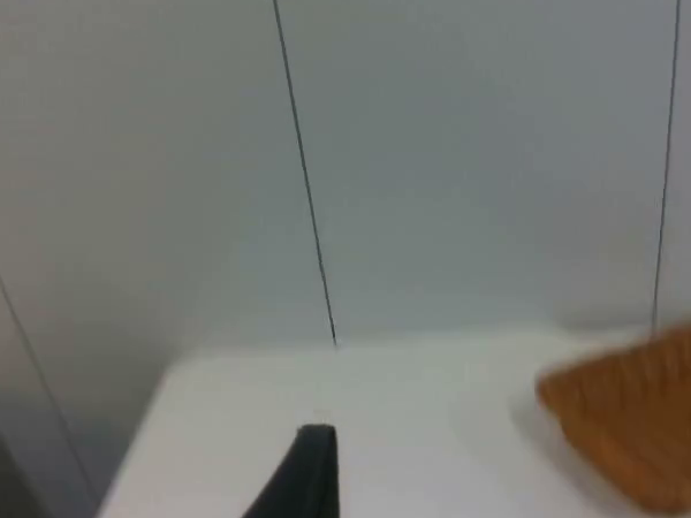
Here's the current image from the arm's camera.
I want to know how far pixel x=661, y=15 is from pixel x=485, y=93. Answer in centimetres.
roughly 19.1 centimeters

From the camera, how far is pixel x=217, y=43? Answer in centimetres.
Approximately 73.6 centimeters.

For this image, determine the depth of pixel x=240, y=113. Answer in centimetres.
Estimated at 76.8 centimeters.

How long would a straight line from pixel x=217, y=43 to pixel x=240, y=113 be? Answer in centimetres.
Looks like 7.4 centimeters.

